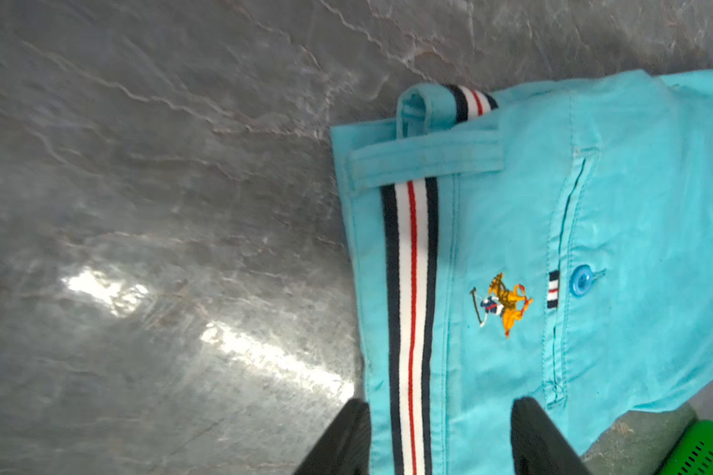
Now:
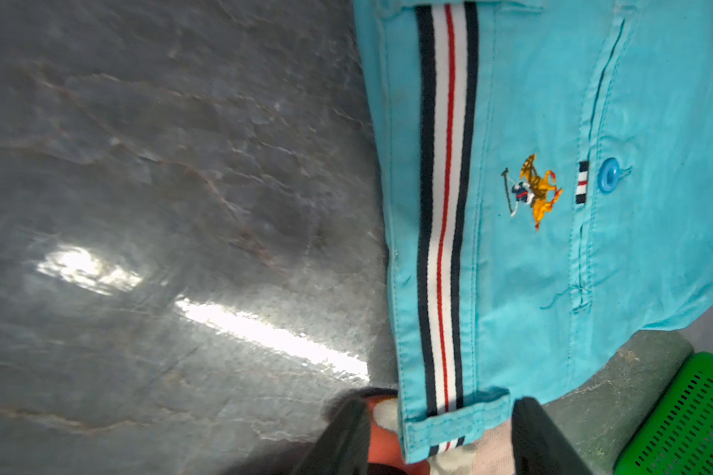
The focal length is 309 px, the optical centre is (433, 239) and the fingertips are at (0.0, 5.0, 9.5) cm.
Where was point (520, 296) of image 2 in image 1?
[491, 398]
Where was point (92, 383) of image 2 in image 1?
out of view
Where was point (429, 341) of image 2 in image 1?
[400, 440]
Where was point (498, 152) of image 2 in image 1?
[465, 277]
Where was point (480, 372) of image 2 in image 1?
[450, 469]
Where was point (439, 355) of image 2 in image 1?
[409, 454]
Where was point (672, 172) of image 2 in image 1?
[650, 269]
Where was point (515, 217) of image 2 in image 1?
[484, 327]
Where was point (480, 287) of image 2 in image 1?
[450, 391]
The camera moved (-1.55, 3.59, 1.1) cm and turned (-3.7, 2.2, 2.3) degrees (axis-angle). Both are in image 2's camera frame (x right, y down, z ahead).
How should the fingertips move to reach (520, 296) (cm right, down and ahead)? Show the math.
Match in image 1: (491, 398)
Lens distortion: small, but non-square pixels can throw off triangulation
Depth ≈ 16.2 cm
Right of the camera ≈ 4.6 cm
Down from the camera ≈ 2.8 cm
From the fingertips = (right, down, depth) − fingertips = (4.6, 2.8, 16.2) − (0.0, 5.0, 9.5) = (4.6, -2.2, 6.7) cm
If I closed now, would that point be between the fingertips? no
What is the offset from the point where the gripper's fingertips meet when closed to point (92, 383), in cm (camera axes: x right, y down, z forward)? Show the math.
Match in image 1: out of view, so can't triangulate
Depth ≈ 9.7 cm
Right of the camera ≈ -10.8 cm
Down from the camera ≈ 4.3 cm
From the fingertips = (right, down, depth) − fingertips = (-10.8, 4.3, 9.7) − (0.0, 5.0, 9.5) = (-10.8, -0.7, 0.2) cm
If I closed now, would that point be between the fingertips? no
